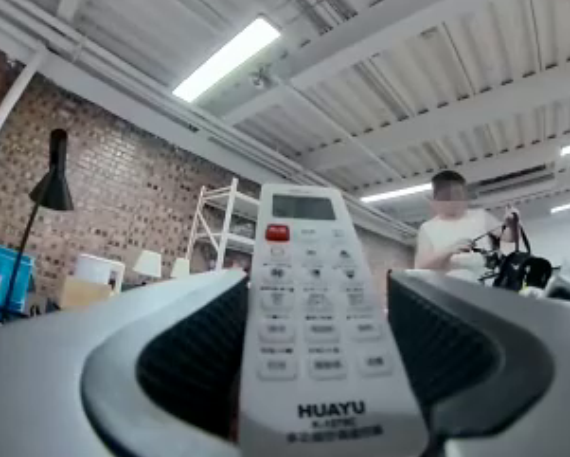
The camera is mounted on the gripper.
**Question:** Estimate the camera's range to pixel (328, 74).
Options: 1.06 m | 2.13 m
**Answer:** 2.13 m

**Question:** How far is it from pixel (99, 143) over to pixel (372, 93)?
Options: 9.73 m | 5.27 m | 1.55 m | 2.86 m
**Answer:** 2.86 m

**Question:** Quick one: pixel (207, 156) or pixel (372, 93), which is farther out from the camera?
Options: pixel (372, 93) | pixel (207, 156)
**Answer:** pixel (207, 156)

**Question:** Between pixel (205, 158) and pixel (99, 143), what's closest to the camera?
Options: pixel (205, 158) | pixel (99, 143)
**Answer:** pixel (99, 143)

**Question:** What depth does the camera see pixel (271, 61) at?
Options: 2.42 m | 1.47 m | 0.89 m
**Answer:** 2.42 m

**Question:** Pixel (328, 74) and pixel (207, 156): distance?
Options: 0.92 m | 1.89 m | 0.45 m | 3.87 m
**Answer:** 1.89 m

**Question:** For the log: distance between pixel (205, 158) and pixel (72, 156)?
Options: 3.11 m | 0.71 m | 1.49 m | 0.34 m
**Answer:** 1.49 m

